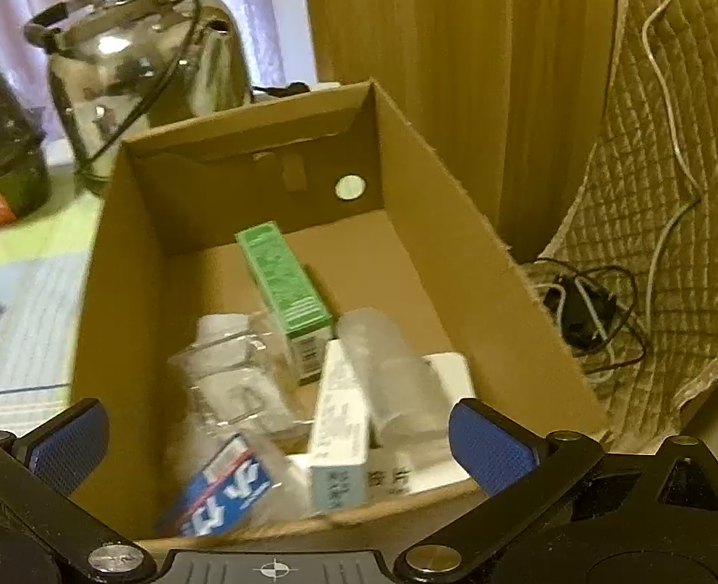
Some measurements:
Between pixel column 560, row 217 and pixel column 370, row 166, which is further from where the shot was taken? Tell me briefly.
Probably pixel column 560, row 217.

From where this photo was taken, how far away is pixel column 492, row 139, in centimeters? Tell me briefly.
Somewhere near 85.4 cm.

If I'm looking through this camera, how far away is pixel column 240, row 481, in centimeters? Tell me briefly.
Looks like 25.1 cm.

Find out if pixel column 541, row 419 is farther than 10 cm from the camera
yes

